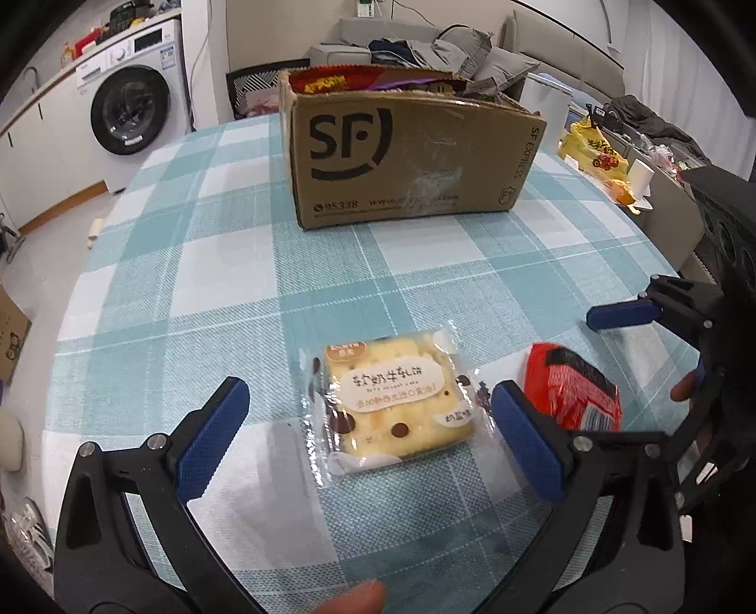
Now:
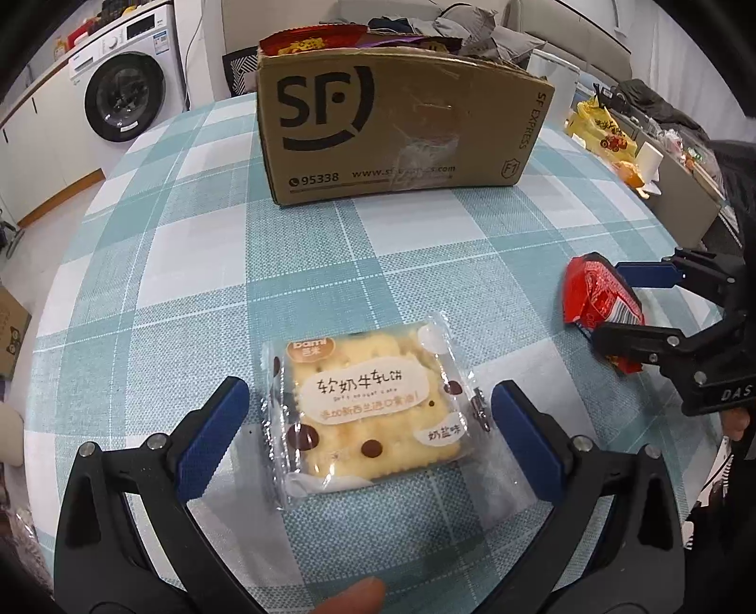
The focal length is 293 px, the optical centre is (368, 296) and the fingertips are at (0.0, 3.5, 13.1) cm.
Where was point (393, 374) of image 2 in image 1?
[415, 370]
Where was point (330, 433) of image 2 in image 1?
[364, 419]
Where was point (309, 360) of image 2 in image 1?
[344, 359]
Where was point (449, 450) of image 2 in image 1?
[463, 431]
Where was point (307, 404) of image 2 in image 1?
[344, 395]
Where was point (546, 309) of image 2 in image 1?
[538, 318]
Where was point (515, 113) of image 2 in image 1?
[511, 146]
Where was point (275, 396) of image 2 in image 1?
[315, 390]
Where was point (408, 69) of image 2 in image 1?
[422, 112]
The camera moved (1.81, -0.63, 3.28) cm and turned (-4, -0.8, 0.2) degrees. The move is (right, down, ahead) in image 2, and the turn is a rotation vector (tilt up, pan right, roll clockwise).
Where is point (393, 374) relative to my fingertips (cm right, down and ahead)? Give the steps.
In image 1: (415, 370)
Lens distortion: small
Without the rotation = (415, 370) rotated by (4, 0.8, -0.2) degrees = (419, 349)
Shift in x = 419 - 393 = 26 px
Pixels from centre = 419 - 368 = 51 px
Depth = (focal length * move right - pixels from centre * move ahead) / shift = (293 * 1.81 - 51 * 3.28) / 26 = (530.33 - 167.28) / 26 = 363.05 / 26 = 14.0 cm
Right of the camera = (x - centre x) * depth / focal length = (393 - 368) * 14.0 / 293 = 1.2 cm
Down from the camera = (y - centre y) * depth / focal length = (374 - 296) * 14.0 / 293 = 3.7 cm
From the fingertips = (right, down, depth) - fingertips = (1.2, 3.7, 14.0) - (0.0, 3.5, 13.1) = (1.2, 0.2, 0.9) cm
Is that point where the fingertips would close? maybe
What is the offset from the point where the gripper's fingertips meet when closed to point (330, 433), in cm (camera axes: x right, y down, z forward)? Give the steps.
In image 1: (364, 419)
Lens distortion: too large to triangulate
Depth ≈ 12.4 cm
Right of the camera ≈ -1.8 cm
Down from the camera ≈ 6.3 cm
From the fingertips = (right, down, depth) - fingertips = (-1.8, 6.3, 12.4) - (0.0, 3.5, 13.1) = (-1.8, 2.8, -0.7) cm
Is that point where the fingertips would close? no
